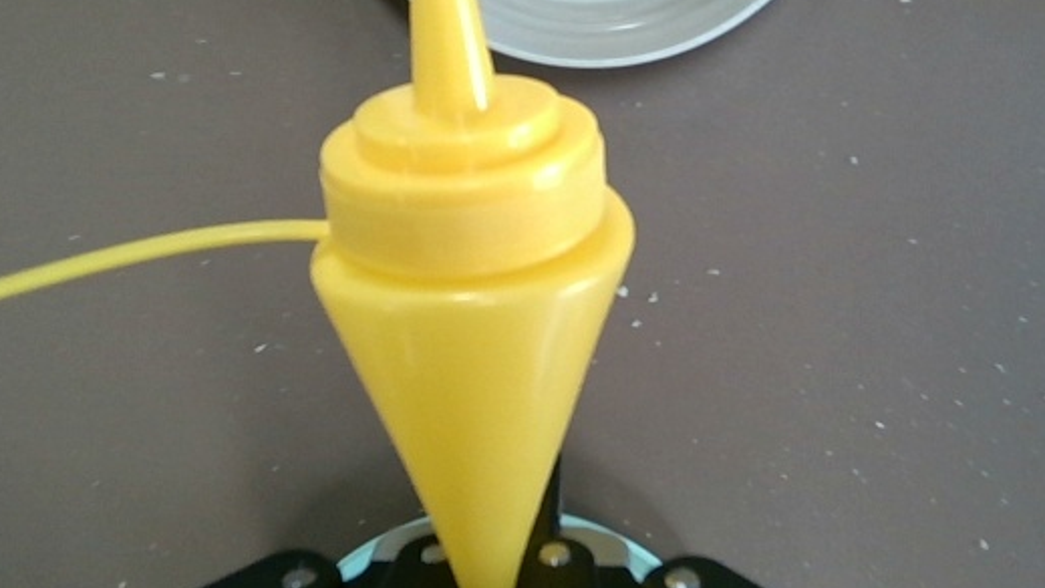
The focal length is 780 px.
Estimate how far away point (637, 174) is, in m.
0.315
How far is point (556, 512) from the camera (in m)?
0.137
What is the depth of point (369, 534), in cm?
32.2
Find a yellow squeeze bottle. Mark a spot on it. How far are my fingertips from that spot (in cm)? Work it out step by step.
Where the fingertips would meet: at (519, 498), depth ≈ 16.4 cm
Yellow squeeze bottle: at (470, 262), depth ≈ 9.6 cm
Ahead = object depth - fingertip depth = 9.6 - 16.4 = -6.8 cm
Right of the fingertips ≈ -0.2 cm
Down from the fingertips ≈ -5.4 cm
Distance = sqrt(ahead^2 + right^2 + down^2) = sqrt((-6.8)^2 + (-0.2)^2 + (-5.4)^2) = 8.7 cm
